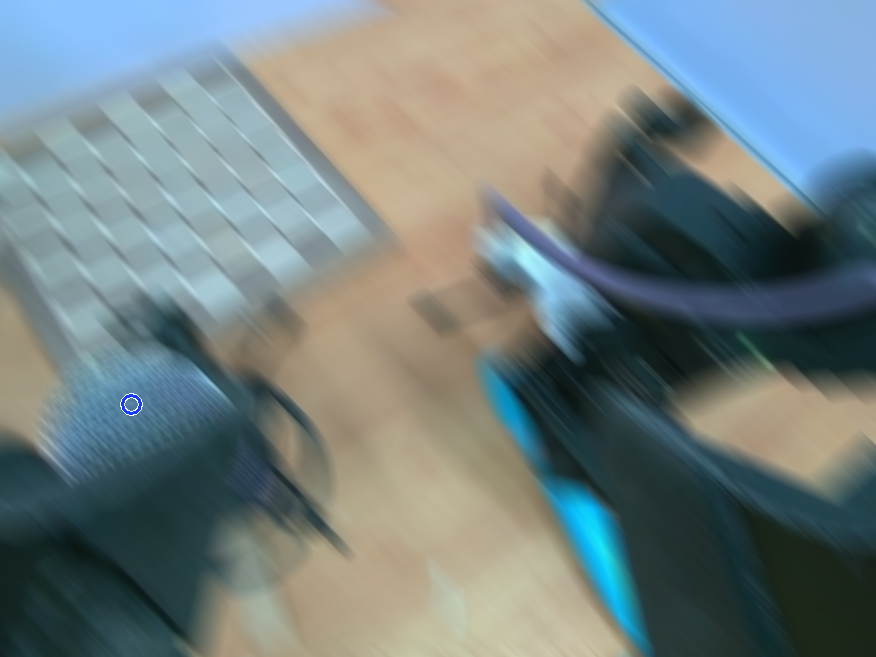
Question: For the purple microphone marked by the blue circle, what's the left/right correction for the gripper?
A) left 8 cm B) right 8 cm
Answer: A

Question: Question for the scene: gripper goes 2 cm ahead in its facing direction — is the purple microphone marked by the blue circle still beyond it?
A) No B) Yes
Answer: A

